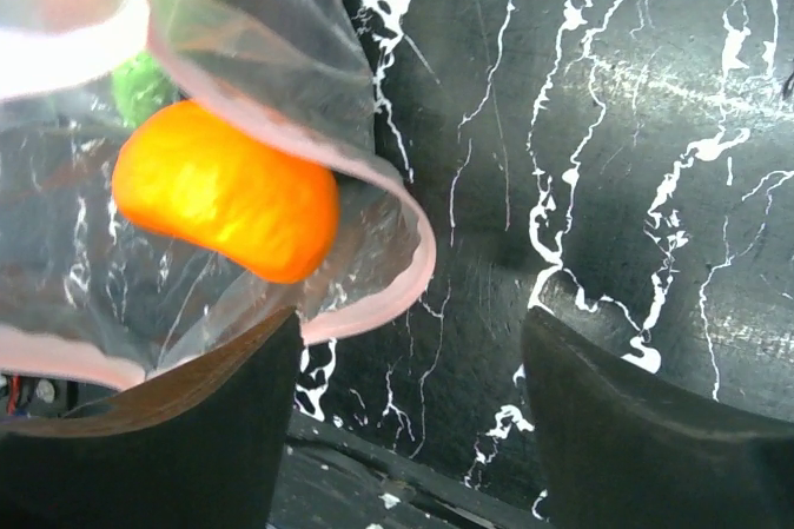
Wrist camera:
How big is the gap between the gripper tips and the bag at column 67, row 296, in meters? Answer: 0.370 m.
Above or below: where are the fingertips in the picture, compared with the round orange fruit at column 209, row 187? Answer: Below.
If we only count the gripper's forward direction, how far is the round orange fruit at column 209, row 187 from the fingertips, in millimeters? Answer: 48 mm.
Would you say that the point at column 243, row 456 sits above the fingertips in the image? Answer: No.
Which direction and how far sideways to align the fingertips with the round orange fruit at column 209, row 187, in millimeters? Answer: 68 mm to the left.
